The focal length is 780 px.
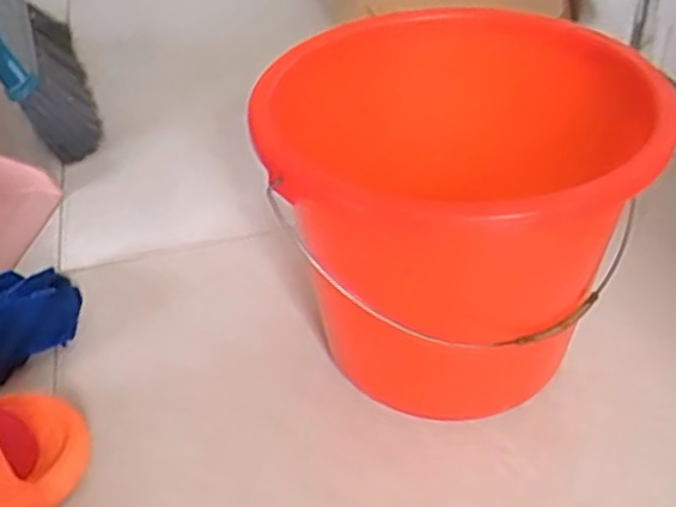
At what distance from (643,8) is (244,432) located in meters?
0.666

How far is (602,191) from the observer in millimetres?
396

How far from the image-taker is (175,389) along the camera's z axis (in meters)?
0.592

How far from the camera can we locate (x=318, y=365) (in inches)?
23.77

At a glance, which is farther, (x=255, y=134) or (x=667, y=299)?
(x=667, y=299)

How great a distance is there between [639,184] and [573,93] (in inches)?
6.89

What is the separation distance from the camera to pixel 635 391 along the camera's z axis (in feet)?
1.850

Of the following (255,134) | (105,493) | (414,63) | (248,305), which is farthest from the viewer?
(248,305)

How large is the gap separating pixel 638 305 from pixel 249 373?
313 millimetres

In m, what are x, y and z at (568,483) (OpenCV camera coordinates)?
(0.151, 0.151, 0.507)

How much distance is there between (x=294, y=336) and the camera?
631mm

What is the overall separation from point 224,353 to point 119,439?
0.355 feet

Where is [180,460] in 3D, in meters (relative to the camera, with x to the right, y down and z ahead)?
(-0.111, 0.146, 0.542)

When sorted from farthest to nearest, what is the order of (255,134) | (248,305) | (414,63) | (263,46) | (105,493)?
(263,46)
(248,305)
(414,63)
(105,493)
(255,134)

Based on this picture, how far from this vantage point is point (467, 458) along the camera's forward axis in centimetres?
52.7

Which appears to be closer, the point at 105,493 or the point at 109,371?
the point at 105,493

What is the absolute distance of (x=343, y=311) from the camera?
588mm

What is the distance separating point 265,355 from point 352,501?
0.149 m

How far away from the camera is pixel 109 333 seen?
2.081 ft

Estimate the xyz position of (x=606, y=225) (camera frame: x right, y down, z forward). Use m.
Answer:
(0.143, -0.015, 0.415)

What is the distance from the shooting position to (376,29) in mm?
561

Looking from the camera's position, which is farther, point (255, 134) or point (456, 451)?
point (456, 451)

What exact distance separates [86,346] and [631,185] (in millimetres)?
431
